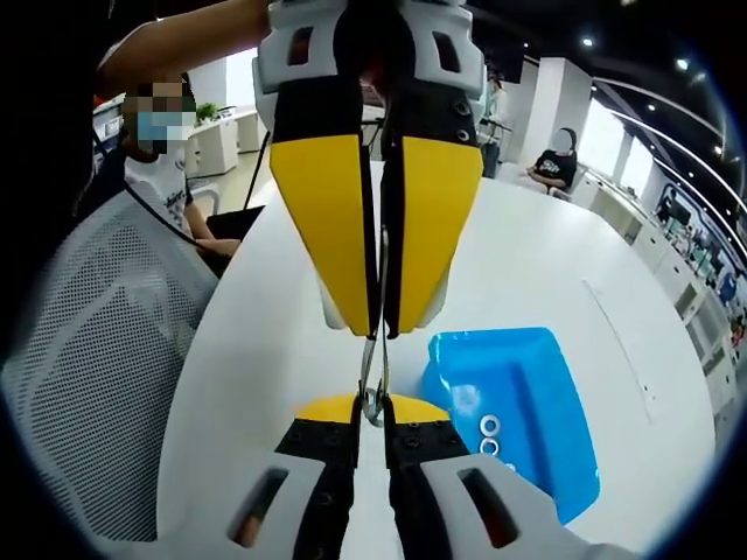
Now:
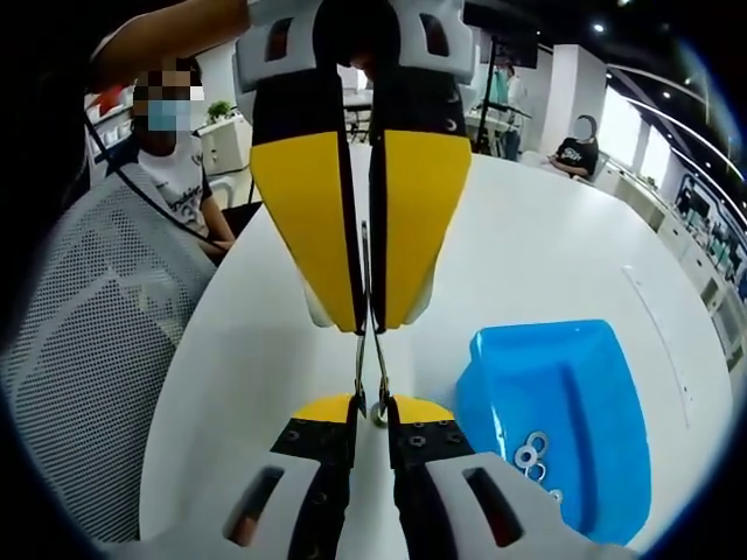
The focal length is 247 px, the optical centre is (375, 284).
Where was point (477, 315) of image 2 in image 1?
[444, 321]
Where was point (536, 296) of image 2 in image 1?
[494, 307]
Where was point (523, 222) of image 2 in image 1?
[489, 240]
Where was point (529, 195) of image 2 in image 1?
[499, 213]
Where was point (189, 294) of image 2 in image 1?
[194, 303]
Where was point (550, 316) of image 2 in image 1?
[506, 324]
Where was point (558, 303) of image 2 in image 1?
[515, 313]
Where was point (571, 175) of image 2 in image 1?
[548, 187]
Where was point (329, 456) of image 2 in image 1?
on the gripper
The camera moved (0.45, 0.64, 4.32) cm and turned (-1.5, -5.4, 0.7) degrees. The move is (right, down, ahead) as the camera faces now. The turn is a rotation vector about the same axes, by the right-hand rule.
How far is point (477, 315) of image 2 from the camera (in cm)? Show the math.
In image 1: (444, 321)
Lens distortion: small
Corrected for the turn = (444, 321) rotated by (1.5, 5.4, -0.7) degrees = (470, 314)
Shift in x = 470 − 477 = -7 px, too small to triangulate
Depth by eye ≈ 19.0 cm
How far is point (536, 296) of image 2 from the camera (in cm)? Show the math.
In image 1: (494, 307)
Lens distortion: too large to triangulate
Depth by eye ≈ 20.5 cm
